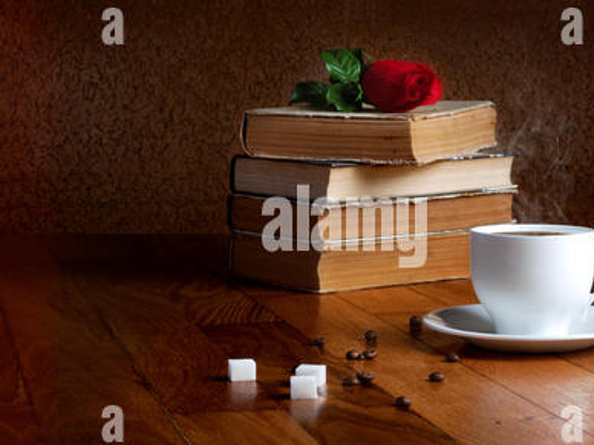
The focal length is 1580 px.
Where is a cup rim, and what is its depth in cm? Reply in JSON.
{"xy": [530, 228], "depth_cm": 101.0}
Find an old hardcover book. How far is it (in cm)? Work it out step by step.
Location: (375, 213)
Edge pixels: (228, 219), (510, 210)
Size in the image = √((510 − 228)² + (219 − 210)²) = 282 px
True size ≈ 22.5 cm
Distance from the camera = focal length × true size ÷ size in the image = 1580 × 22.5 ÷ 282 = 126.1 cm
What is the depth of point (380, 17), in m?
1.637
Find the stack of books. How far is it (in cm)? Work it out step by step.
Location: (363, 196)
Edge pixels: (228, 214), (510, 168)
Size in the image = √((510 − 228)² + (214 − 168)²) = 286 px
True size ≈ 22.6 cm
Distance from the camera = focal length × true size ÷ size in the image = 1580 × 22.6 ÷ 286 = 124.9 cm
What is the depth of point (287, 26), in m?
1.621
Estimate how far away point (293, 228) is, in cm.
123.4
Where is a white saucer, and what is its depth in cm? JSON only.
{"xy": [492, 340], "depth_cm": 97.1}
